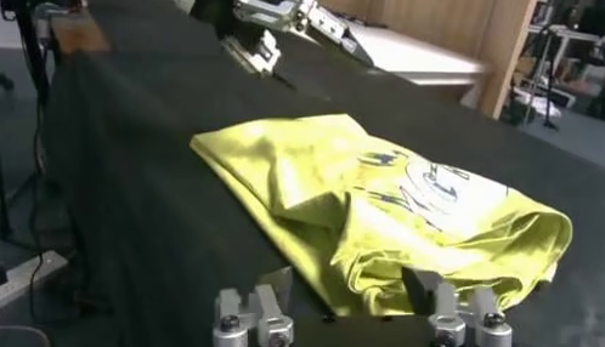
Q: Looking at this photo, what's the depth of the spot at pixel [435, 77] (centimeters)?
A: Depth: 114.4 centimetres.
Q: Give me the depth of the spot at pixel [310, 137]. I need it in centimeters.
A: Roughly 39.1 centimetres from the viewpoint.
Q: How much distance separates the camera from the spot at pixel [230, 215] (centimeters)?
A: I'd say 32.2 centimetres.
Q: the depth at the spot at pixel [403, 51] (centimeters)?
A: 126.7 centimetres, roughly.
